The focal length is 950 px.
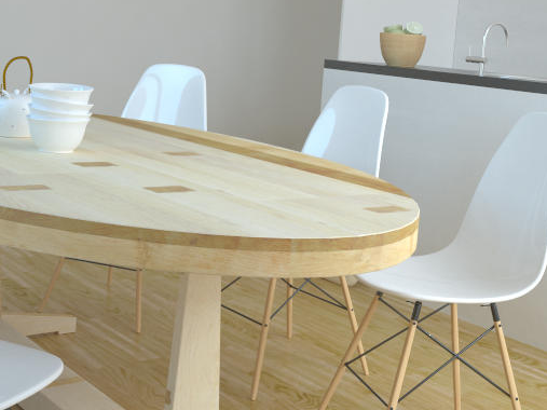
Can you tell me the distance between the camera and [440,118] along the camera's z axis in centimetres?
376

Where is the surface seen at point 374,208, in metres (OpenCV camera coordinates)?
(0.20, 0.01, 1.86)

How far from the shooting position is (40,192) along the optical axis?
1779 millimetres

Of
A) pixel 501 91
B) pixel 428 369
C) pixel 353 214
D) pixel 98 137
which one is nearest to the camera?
pixel 353 214

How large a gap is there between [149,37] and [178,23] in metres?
0.24

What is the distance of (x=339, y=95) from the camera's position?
3.18 m

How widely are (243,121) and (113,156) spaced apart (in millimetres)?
4566

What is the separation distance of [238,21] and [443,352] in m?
3.87

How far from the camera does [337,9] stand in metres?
7.16

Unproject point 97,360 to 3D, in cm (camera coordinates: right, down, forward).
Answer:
(-54, 48, 304)

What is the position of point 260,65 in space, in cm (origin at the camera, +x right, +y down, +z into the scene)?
(-9, -101, 684)

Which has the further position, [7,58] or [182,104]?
[7,58]

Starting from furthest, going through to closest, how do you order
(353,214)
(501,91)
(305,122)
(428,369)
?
(305,122) > (501,91) > (428,369) > (353,214)

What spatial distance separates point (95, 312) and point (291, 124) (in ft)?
12.5

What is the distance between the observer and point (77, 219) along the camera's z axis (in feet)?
5.18

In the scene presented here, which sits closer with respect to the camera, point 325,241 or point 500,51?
point 325,241

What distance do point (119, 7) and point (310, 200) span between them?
451 cm

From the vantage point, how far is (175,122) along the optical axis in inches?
145

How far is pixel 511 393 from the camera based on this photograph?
2.36 metres

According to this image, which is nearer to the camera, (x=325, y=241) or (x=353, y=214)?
(x=325, y=241)

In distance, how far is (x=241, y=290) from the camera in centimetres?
394

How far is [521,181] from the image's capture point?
97.8 inches

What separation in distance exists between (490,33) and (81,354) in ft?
12.1
